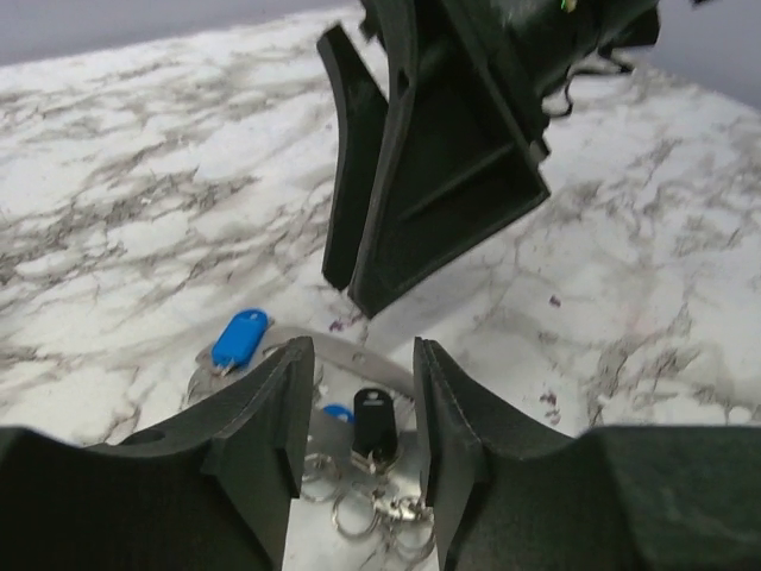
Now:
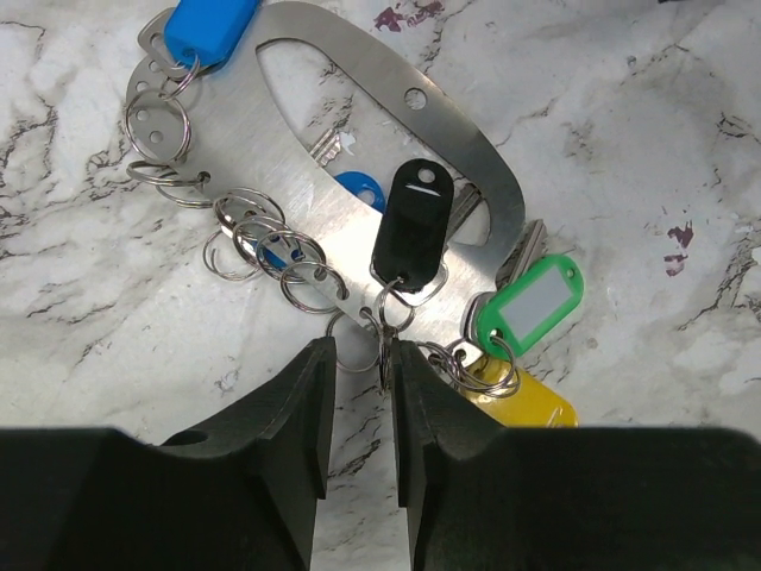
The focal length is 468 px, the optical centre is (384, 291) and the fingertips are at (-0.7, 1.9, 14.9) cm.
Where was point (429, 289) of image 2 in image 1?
[395, 459]
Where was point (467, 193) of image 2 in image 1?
[405, 401]
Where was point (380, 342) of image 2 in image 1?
[372, 502]
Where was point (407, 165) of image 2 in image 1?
[359, 393]
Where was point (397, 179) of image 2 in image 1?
[356, 401]
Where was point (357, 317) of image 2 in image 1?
[351, 489]
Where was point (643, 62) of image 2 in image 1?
[483, 317]
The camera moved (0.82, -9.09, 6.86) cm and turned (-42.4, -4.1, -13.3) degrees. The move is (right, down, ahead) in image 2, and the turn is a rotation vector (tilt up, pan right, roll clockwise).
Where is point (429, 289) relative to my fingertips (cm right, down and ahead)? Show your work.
Same point in image 1: (395, 459)
Lens distortion: small
Without the rotation = (395, 459) rotated by (42.4, 4.1, 13.3) degrees = (433, 101)
Parallax in y = 101 - 289 = -188 px
Pixels from centre = 101 - 291 = -190 px
Depth = (focal length * move down - pixels from centre * move ahead) / parallax = (468 * (-9.09) - (-190) * 6.86) / (-188) = (-4254.12 - (-1303.4)) / (-188) = -2950.72 / (-188) = 15.7 cm
Right of the camera = (x - centre x) * depth / focal length = (429 - 384) * 15.7 / 468 = 1.5 cm
Down from the camera = (y - centre y) * depth / focal length = (289 - 291) * 15.7 / 468 = -0.1 cm
Offset = (right, down, depth) - fingertips = (1.5, -0.1, 15.7) - (-0.7, 1.9, 14.9) = (2.2, -2.0, 0.8) cm
Between the fingers? no
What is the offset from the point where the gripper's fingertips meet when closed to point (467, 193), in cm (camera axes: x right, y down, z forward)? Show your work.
Same point in image 1: (405, 401)
Lens distortion: small
Without the rotation = (405, 401) rotated by (42.4, 4.1, 13.3) degrees = (460, 40)
Parallax in y = 40 - 193 = -153 px
Pixels from centre = 40 - 291 = -251 px
Depth = (focal length * move down - pixels from centre * move ahead) / parallax = (468 * (-9.09) - (-251) * 6.86) / (-153) = (-4254.12 - (-1721.86)) / (-153) = -2532.26 / (-153) = 16.6 cm
Right of the camera = (x - centre x) * depth / focal length = (467 - 384) * 16.6 / 468 = 2.9 cm
Down from the camera = (y - centre y) * depth / focal length = (193 - 291) * 16.6 / 468 = -3.5 cm
Offset = (right, down, depth) - fingertips = (2.9, -3.5, 16.6) - (-0.7, 1.9, 14.9) = (3.6, -5.4, 1.7) cm
Between the fingers? no
